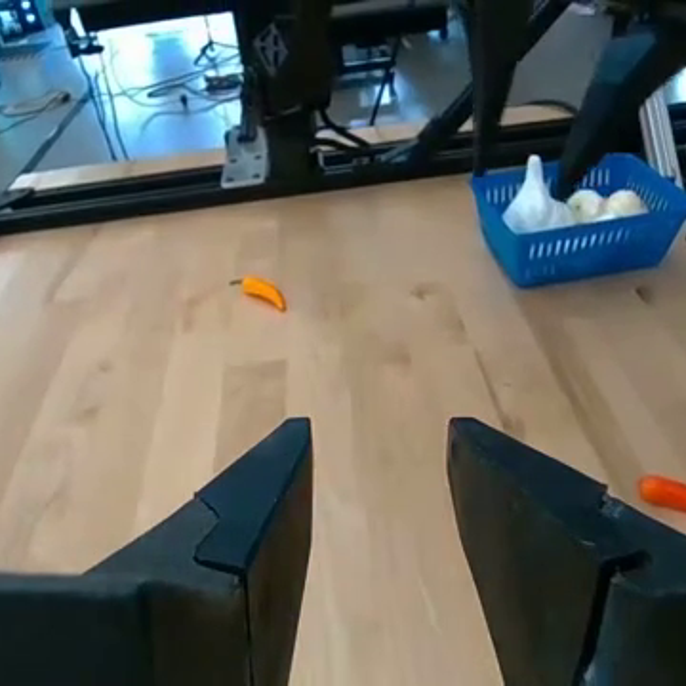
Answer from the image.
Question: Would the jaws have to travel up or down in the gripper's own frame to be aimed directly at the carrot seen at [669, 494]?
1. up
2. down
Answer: 2

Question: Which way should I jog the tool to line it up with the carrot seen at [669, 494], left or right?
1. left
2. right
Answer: 2

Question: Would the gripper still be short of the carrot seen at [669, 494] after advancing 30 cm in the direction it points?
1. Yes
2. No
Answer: 2

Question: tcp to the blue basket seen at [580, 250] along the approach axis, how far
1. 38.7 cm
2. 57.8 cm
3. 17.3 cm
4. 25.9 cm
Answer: 1

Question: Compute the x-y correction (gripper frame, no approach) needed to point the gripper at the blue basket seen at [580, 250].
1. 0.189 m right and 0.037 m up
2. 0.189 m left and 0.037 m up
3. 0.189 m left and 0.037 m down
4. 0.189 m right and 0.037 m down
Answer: 4

